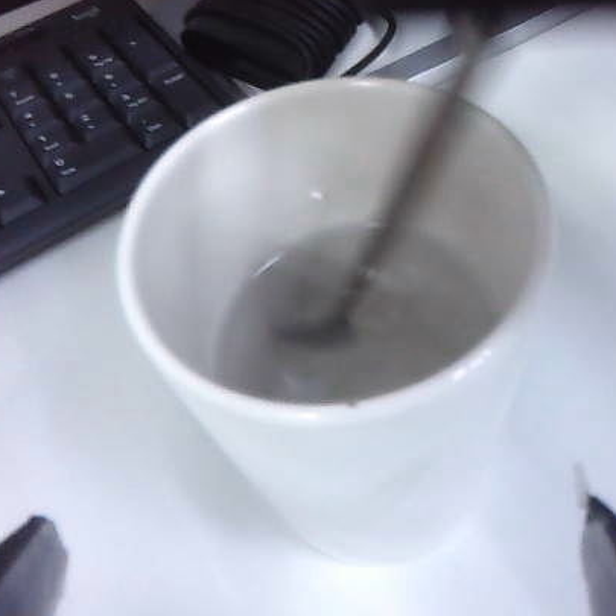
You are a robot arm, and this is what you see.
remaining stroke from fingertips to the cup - 3.2 cm
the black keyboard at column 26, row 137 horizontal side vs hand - left
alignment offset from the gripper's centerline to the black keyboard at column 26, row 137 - 14.6 cm left, 2.2 cm down
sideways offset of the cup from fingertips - 0.7 cm right
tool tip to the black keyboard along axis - 21.9 cm
